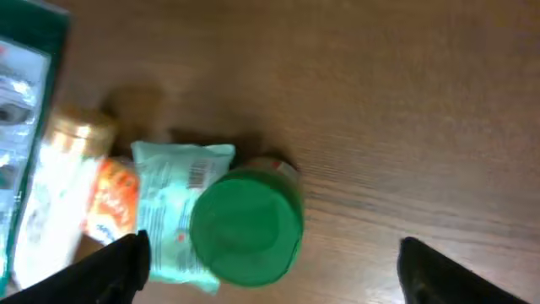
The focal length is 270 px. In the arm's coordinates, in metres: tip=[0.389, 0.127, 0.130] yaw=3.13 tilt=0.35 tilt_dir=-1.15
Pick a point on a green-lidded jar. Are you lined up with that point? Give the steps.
Green-lidded jar: at (246, 231)
Going straight down, the gripper lands at: (283, 203)
Offset right in the image ~ -0.021 m
Offset up in the image ~ -0.017 m
Image right, in the arm's axes = (cos(yaw), sin(yaw)) = (cos(3.13), sin(3.13)) = (-1.000, 0.012)
Image up, in the arm's axes = (-sin(yaw), cos(yaw)) = (-0.012, -1.000)
Move = offset right * image right + offset up * image up = -0.021 * (-1.000, 0.012) + (-0.017) * (-0.012, -1.000) = (0.021, 0.017) m
Goal = tip + move = (0.389, 0.127) + (0.021, 0.017) = (0.410, 0.144) m
Distance to move = sqrt(0.021**2 + 0.017**2) = 0.027 m
Lined up (within 0.02 m)? 0.027 >= 0.02, so no
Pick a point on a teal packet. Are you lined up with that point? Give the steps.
Teal packet: at (179, 168)
Going straight down, the gripper lands at: (283, 203)
Offset right in the image ~ -0.086 m
Offset up in the image ~ 0.007 m
Image right, in the arm's axes = (cos(yaw), sin(yaw)) = (cos(3.13), sin(3.13)) = (-1.000, 0.012)
Image up, in the arm's axes = (-sin(yaw), cos(yaw)) = (-0.012, -1.000)
Move = offset right * image right + offset up * image up = -0.086 * (-1.000, 0.012) + 0.007 * (-0.012, -1.000) = (0.086, -0.008) m
Goal = tip + move = (0.389, 0.127) + (0.086, -0.008) = (0.475, 0.119) m
Distance to move = sqrt(0.086**2 + (-0.008)**2) = 0.086 m
Lined up (within 0.02 m)? 0.086 >= 0.02, so no
